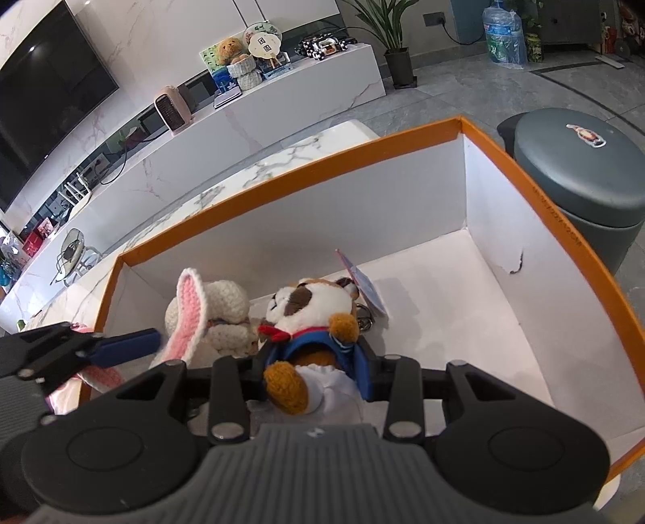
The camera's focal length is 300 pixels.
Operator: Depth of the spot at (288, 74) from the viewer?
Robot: approx. 119.8 centimetres
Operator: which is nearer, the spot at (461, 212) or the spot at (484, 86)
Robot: the spot at (461, 212)
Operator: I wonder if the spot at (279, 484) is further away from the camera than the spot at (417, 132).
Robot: no
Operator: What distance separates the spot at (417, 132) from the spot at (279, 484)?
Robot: approx. 20.0 centimetres
